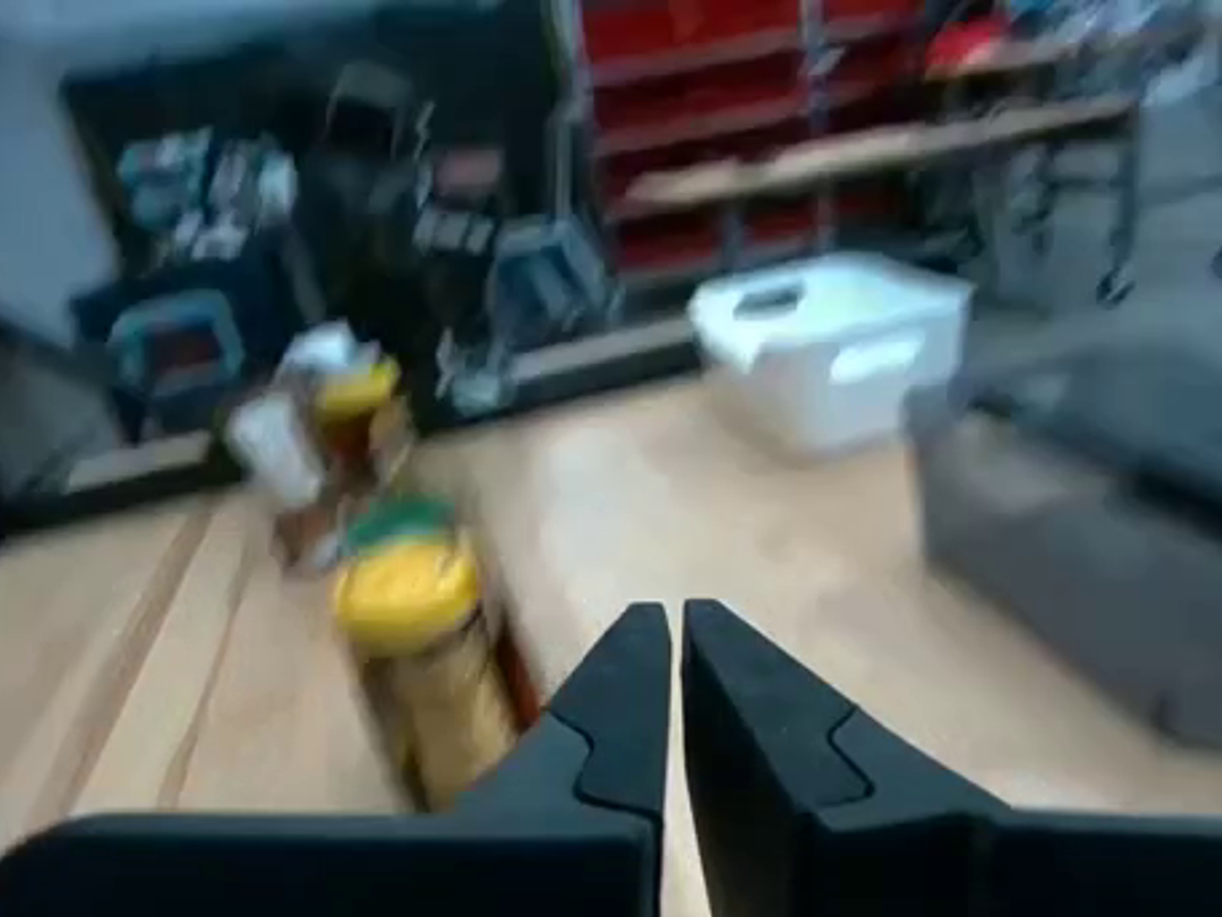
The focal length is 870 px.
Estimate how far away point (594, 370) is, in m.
0.776
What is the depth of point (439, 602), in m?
0.266
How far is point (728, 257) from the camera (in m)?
3.348
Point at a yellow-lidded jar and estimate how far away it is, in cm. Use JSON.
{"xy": [407, 592], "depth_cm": 26.7}
